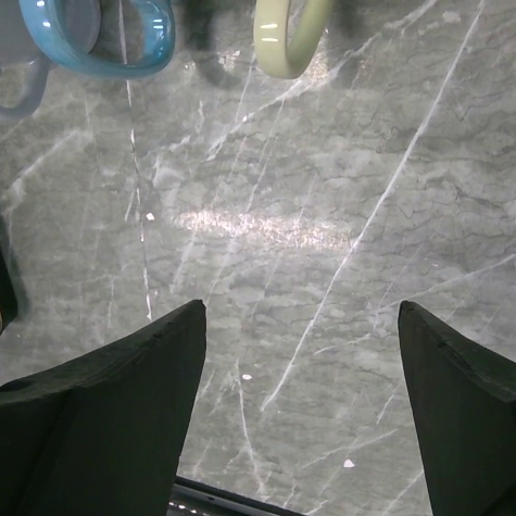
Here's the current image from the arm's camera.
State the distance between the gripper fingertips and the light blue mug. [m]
0.15 metres

